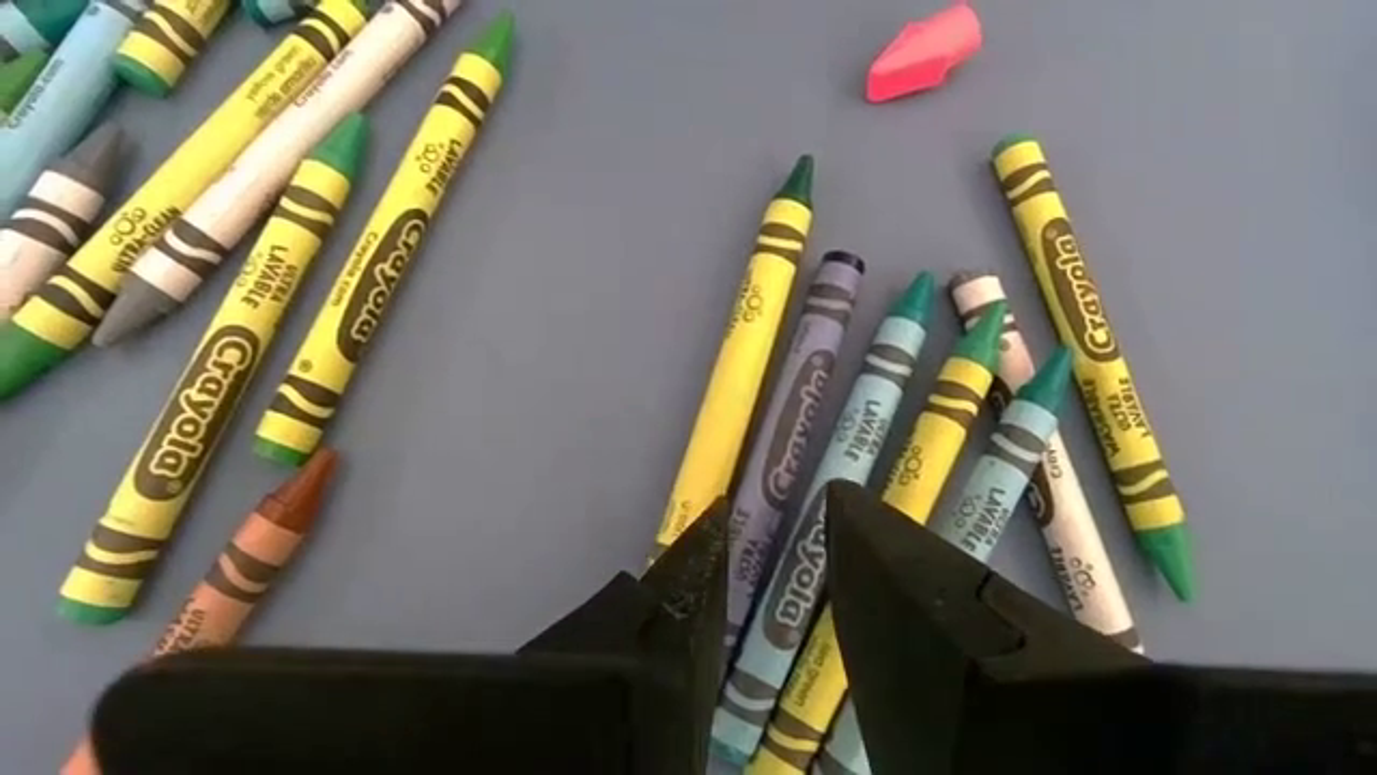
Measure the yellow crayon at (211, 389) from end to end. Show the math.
Actual size ≈ 9.2 cm
Edge pixels: (82, 623), (363, 117)
Size in pixels = sqrt((363 - 82)^2 + (623 - 117)^2) = 579 px
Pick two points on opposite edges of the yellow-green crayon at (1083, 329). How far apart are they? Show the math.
Actual size ≈ 9.2 cm
Edge pixels: (1009, 139), (1189, 600)
Size in pixels = sqrt((1189 - 1009)^2 + (600 - 139)^2) = 495 px
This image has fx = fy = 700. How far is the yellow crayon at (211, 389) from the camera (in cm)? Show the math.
Distance from the camera = focal length * actual size / size in pixels = 700 * 9.2 / 579 = 11.1 cm
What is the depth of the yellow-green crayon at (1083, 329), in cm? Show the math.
Distance from the camera = focal length * actual size / size in pixels = 700 * 9.2 / 495 = 13.0 cm
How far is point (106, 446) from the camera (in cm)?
11.1
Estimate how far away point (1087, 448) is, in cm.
13.1
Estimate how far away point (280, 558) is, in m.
0.107
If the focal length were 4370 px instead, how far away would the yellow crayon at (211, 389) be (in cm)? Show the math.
Distance from the camera = focal length * actual size / size in pixels = 4370 * 9.2 / 579 = 69.4 cm
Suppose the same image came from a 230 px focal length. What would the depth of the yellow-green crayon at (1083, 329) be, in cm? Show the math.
Distance from the camera = focal length * actual size / size in pixels = 230 * 9.2 / 495 = 4.3 cm
